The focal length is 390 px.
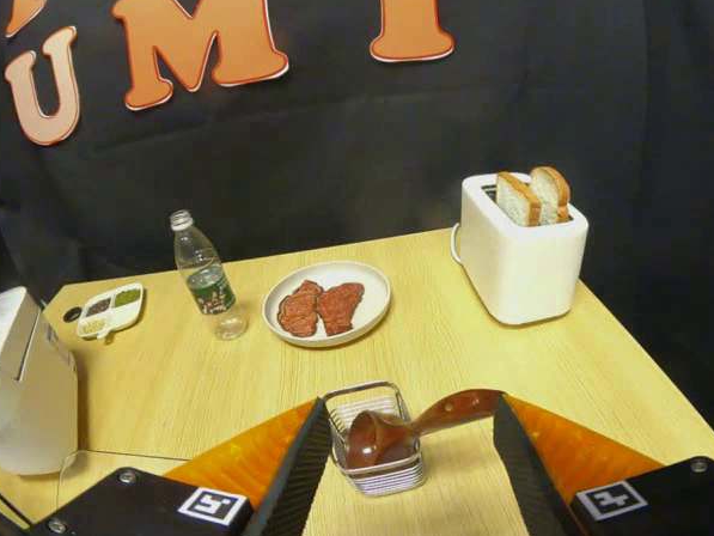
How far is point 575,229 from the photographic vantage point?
0.40 metres

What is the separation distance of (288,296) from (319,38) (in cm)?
53.0

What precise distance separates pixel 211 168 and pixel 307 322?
432mm

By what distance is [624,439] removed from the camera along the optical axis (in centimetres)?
29.4

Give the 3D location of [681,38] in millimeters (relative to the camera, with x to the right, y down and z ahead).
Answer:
(650, -524, 429)

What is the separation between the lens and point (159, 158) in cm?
71.5

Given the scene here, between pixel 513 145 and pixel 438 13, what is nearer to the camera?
pixel 438 13

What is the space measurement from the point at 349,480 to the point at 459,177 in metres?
0.69

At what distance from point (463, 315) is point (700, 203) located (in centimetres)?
57.1

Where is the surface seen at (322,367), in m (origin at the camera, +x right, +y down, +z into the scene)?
(-0.048, 0.151, 0.497)

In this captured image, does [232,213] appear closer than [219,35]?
No

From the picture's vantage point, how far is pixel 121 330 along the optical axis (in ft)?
2.06

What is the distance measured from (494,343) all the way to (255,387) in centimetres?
32.2

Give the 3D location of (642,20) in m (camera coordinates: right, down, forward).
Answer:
(0.633, -0.630, 0.508)

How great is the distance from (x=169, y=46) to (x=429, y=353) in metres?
0.77

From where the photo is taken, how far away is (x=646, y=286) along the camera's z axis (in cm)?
73.2

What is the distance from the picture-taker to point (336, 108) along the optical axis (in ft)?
2.23

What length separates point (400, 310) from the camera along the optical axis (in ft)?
1.90

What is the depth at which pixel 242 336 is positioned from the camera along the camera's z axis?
1.900ft

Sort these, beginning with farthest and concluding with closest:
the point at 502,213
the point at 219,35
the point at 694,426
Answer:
the point at 219,35, the point at 502,213, the point at 694,426

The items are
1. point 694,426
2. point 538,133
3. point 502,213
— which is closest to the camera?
point 694,426

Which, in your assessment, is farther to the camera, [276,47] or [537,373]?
[276,47]

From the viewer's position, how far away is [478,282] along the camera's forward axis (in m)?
0.54
